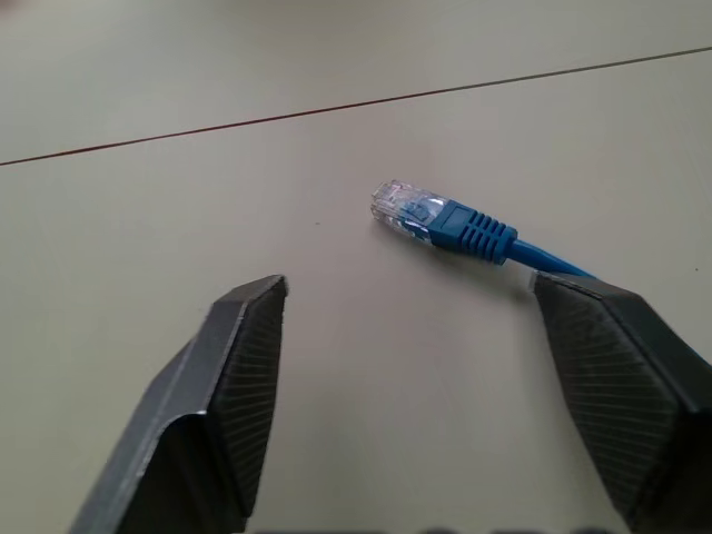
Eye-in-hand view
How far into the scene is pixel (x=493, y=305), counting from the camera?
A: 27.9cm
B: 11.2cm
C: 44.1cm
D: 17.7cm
B
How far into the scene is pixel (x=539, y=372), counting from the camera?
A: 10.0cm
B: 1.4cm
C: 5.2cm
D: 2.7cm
A
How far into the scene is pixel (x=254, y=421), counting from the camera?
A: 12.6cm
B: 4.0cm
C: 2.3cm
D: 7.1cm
D
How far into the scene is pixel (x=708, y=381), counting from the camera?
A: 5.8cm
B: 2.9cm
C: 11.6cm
A
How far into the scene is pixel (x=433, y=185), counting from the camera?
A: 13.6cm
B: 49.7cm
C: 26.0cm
A
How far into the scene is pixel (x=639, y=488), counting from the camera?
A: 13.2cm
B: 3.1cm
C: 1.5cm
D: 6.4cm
D
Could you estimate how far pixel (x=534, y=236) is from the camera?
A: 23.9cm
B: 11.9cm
B
